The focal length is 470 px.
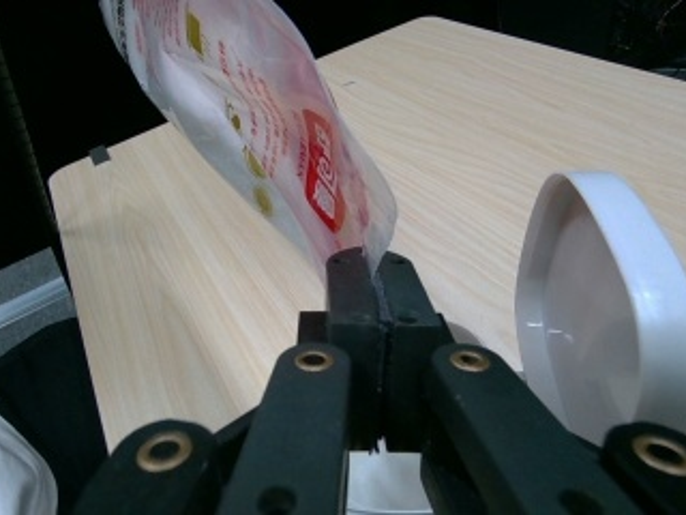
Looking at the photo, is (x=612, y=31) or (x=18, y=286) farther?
(x=612, y=31)

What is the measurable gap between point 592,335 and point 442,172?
312 millimetres

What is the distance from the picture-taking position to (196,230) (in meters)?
0.43

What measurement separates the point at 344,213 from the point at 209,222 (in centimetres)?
32.9

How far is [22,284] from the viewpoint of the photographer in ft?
4.38

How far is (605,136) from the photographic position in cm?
42.7

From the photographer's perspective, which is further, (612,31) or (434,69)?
(612,31)

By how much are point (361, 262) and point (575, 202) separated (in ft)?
0.21

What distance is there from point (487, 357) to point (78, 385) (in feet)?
1.45

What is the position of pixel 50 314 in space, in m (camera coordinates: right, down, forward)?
(-0.800, 0.156, 1.236)

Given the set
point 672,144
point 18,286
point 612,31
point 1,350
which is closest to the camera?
point 672,144

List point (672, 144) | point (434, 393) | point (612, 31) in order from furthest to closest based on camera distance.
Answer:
point (612, 31), point (672, 144), point (434, 393)

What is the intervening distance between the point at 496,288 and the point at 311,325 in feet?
0.84

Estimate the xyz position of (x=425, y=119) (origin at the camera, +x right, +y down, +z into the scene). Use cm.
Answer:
(8.7, -14.7, 49.9)

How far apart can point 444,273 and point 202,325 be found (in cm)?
18.2

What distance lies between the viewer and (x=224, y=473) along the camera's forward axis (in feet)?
0.21

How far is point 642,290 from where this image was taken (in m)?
0.09

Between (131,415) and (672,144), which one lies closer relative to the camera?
(131,415)

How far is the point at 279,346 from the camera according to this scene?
31.7cm

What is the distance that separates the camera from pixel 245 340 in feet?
1.07

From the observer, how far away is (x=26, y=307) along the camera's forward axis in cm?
125.5

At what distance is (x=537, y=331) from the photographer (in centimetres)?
16.5

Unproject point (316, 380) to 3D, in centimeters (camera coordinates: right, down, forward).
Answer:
(-0.4, 1.8, 6.8)
